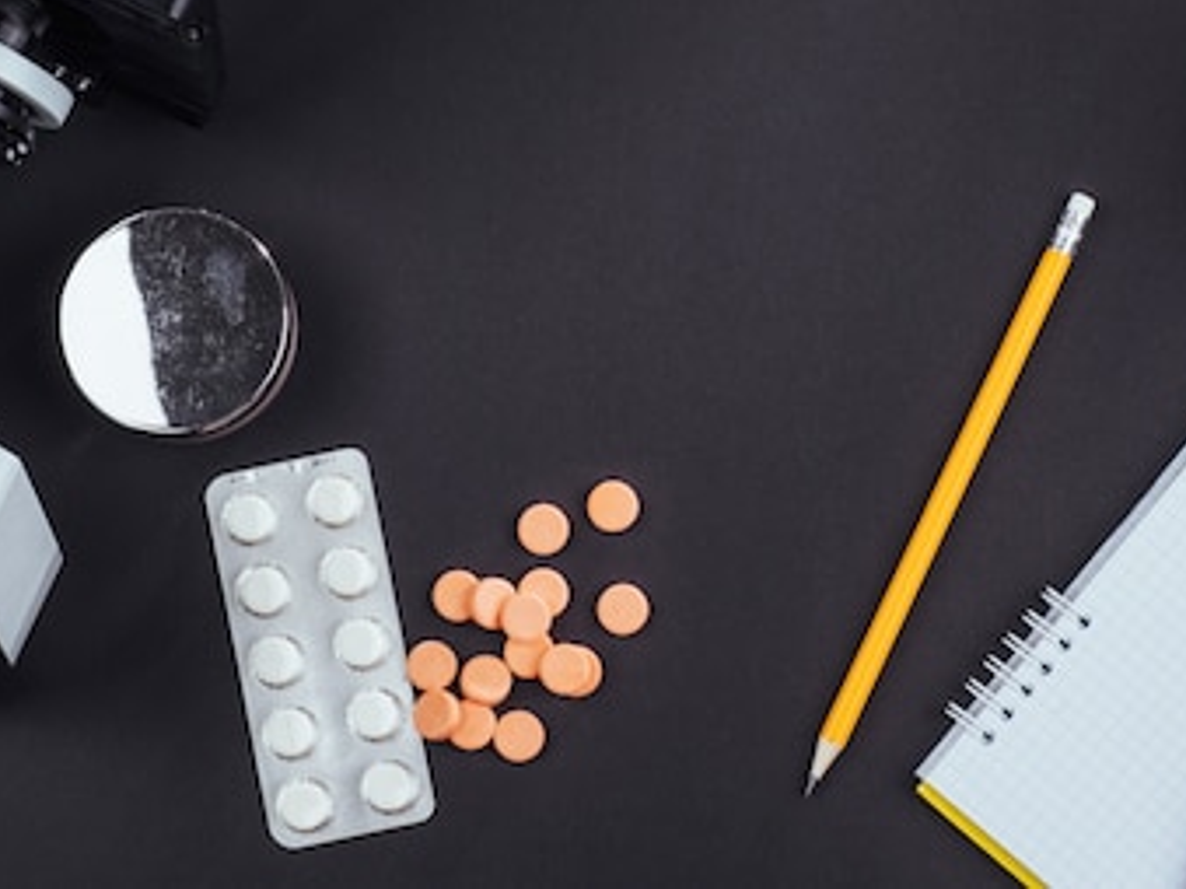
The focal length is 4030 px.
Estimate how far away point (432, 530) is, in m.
1.145
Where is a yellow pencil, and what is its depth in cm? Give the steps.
Position in the image: (946, 488)
Edges: (806, 789), (1086, 194)
Apparent size = sqrt((1086 - 806)**2 + (789 - 194)**2) = 658 px
Real size ~ 18.6 cm
Distance = focal length * real size / apparent size = 4030 * 18.6 / 658 = 113.9 cm
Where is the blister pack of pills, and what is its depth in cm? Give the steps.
Position in the image: (320, 649)
Edges: (285, 463), (355, 834)
Apparent size = sqrt((355 - 285)**2 + (834 - 463)**2) = 378 px
Real size ~ 10.6 cm
Distance = focal length * real size / apparent size = 4030 * 10.6 / 378 = 113.0 cm
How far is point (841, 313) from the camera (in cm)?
115.3
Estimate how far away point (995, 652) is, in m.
1.142
